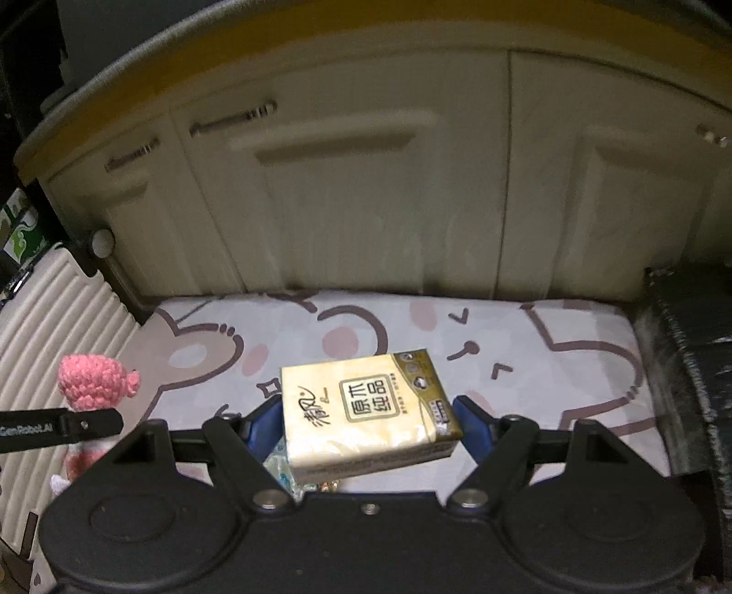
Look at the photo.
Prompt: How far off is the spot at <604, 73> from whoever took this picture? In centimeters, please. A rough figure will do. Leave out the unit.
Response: 18

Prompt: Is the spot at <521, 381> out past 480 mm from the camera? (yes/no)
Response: no

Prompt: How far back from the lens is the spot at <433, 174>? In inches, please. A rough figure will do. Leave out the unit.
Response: 12

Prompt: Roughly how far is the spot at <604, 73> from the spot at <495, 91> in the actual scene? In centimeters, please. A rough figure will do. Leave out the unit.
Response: 11

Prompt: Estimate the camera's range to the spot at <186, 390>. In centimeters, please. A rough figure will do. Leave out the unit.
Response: 37

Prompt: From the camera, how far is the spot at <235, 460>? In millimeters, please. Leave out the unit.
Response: 67

